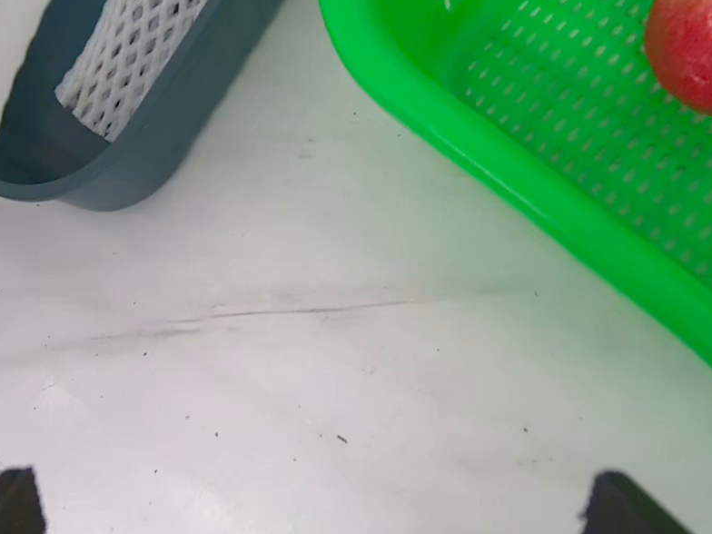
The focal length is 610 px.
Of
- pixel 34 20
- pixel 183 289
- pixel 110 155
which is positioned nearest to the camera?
pixel 34 20

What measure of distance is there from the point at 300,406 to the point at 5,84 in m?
0.172

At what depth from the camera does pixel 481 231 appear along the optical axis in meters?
0.268

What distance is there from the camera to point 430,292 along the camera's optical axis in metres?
0.267

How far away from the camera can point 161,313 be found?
0.281 metres

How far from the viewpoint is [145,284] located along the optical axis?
28.4 cm

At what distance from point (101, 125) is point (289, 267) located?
0.339ft

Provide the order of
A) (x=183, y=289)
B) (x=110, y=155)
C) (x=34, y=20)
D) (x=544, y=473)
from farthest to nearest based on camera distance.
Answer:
(x=183, y=289)
(x=544, y=473)
(x=110, y=155)
(x=34, y=20)

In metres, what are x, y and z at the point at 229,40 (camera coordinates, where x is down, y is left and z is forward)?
(-0.097, 0.058, 0.263)

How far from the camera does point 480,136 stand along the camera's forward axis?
6.88 inches

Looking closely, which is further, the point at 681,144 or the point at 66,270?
the point at 66,270

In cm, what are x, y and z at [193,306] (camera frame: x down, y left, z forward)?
(1.5, 7.5, 27.9)

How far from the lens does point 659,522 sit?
88 millimetres

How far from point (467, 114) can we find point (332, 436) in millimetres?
142

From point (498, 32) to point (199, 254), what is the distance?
6.69 inches

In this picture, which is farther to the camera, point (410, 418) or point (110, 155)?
point (410, 418)

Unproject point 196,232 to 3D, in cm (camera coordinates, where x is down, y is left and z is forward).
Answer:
(-1.7, 7.7, 28.5)

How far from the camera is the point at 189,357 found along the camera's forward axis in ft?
0.905

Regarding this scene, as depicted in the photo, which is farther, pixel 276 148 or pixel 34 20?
pixel 276 148

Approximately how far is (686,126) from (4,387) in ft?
1.053

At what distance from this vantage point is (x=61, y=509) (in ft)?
0.894

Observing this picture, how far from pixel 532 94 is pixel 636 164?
0.050 meters

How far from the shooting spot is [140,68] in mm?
255
